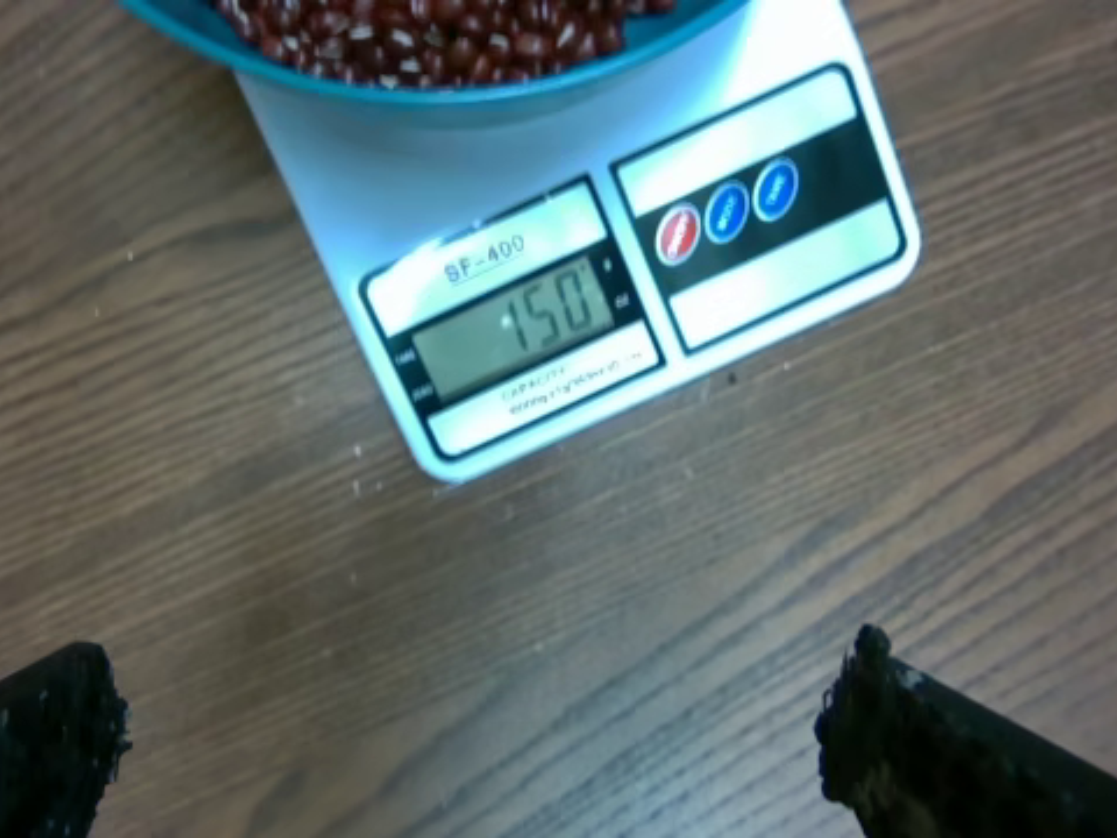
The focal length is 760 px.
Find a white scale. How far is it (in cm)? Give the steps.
Position in the image: (575, 252)
Edges: (335, 288), (864, 58)
Apparent span = sqrt((864 - 335)^2 + (288 - 58)^2) = 577 px
True span ≈ 15.3 cm
Depth = focal length * true span / apparent span = 760 * 15.3 / 577 = 20.2 cm
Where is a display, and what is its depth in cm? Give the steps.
Position in the image: (545, 315)
Edges: (427, 368), (600, 289)
Apparent span = sqrt((600 - 427)^2 + (368 - 289)^2) = 190 px
True span ≈ 5.2 cm
Depth = focal length * true span / apparent span = 760 * 5.2 / 190 = 20.8 cm
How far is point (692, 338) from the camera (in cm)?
20.8
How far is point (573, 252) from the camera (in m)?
0.203
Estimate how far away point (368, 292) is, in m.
0.203
